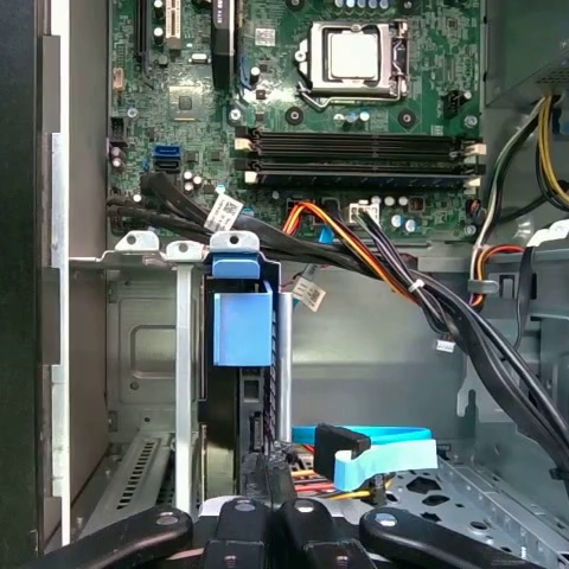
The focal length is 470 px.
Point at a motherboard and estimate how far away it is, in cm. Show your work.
Pixel: (275, 103)
Edge pixels: (109, 120), (480, 120)
Size in pixels = 480 - 109 = 371 px
True size: about 24.3 cm
Depth = focal length * true size / size in pixels = 470 * 24.3 / 371 = 30.8 cm
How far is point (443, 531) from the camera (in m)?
0.099
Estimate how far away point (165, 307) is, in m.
0.320
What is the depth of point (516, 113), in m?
0.322
